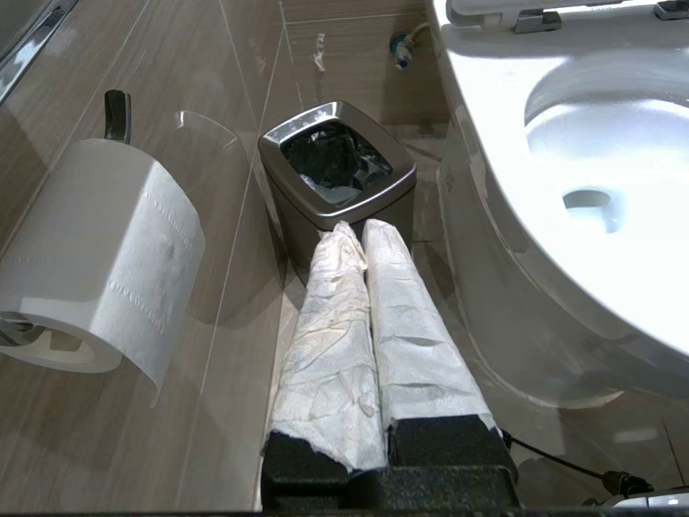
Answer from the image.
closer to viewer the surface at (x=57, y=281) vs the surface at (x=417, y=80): the surface at (x=57, y=281)
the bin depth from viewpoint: 31.3 in
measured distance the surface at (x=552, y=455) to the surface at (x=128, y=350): 29.6 in
